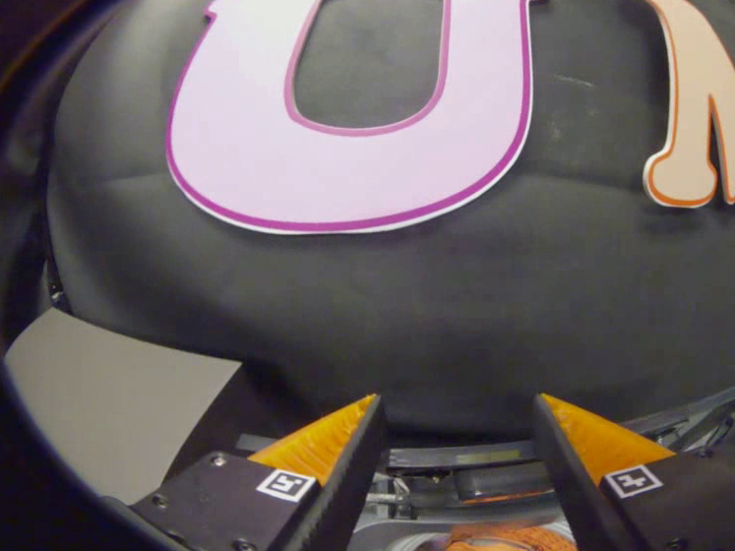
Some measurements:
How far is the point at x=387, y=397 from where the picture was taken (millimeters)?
Somewhere near 270 mm.
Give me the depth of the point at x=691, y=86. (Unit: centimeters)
Looks like 11.3 cm.
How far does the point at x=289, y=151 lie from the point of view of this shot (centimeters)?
19.2 cm.
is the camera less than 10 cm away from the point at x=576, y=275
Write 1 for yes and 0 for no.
0
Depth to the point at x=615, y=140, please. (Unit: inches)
The depth is 6.6 in.
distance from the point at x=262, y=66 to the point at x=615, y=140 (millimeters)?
About 269 mm.
